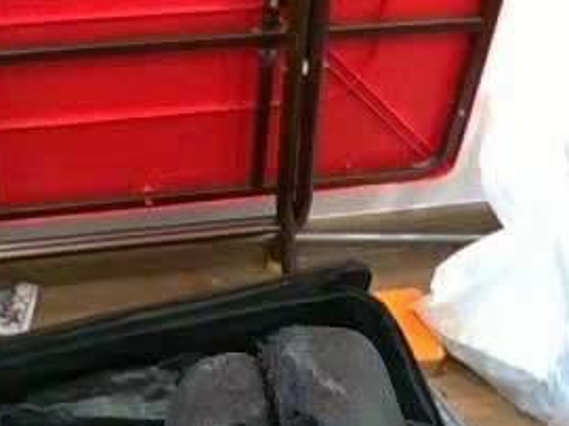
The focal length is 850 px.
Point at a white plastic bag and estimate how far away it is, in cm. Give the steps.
Location: (532, 307)
Opposite edges: (517, 406), (549, 140)
Size in the image = √((549 - 517)² + (406 - 140)²) = 268 px
Real size ≈ 34.2 cm
Depth = focal length × real size / size in the image = 850 × 34.2 / 268 = 108.5 cm
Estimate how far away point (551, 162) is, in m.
1.058
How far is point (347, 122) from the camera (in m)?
1.040
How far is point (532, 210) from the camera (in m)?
1.066
